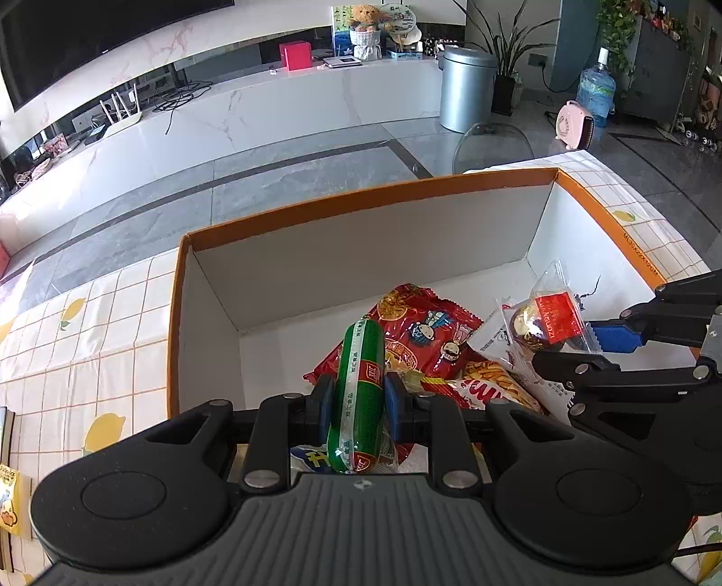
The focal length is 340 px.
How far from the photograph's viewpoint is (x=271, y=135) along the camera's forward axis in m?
1.333

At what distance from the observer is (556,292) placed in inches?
6.53

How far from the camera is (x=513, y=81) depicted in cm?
143.3

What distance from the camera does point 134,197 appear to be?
120.3 cm

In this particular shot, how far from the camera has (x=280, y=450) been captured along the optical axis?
71mm

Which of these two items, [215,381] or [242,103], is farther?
[242,103]

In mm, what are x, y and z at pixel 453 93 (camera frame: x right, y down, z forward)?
(403, -930, 1257)

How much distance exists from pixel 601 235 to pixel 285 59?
1.561 m

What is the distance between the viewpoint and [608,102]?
1.468m

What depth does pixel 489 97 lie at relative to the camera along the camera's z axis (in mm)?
1252

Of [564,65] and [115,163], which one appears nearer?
[115,163]

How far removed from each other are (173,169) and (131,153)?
9.02 inches

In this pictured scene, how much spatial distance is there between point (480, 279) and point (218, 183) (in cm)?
120.7

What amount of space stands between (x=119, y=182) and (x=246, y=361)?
1.500 meters

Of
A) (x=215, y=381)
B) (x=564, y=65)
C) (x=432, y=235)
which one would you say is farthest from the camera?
(x=564, y=65)

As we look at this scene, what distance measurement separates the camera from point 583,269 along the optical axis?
238mm

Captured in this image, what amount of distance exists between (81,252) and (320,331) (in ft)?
4.493

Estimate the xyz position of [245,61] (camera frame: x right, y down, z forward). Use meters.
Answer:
(-0.570, -1.159, 1.244)

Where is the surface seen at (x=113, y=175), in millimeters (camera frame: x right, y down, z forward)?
(-1139, -575, 1140)

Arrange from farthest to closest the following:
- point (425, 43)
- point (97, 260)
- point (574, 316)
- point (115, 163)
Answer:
point (425, 43) → point (115, 163) → point (97, 260) → point (574, 316)

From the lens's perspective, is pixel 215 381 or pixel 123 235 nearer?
pixel 215 381

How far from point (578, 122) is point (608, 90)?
2.435ft

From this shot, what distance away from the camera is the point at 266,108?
123.1 cm
